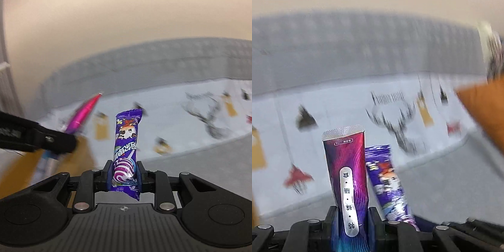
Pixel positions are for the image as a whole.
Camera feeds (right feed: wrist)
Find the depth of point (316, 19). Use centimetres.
65.4 cm
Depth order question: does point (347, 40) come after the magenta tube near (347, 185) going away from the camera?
yes
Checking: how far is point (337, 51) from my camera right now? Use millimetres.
689 mm
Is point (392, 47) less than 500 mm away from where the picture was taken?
no
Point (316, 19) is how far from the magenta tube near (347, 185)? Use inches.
26.5 in
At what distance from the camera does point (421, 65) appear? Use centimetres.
86.7 cm
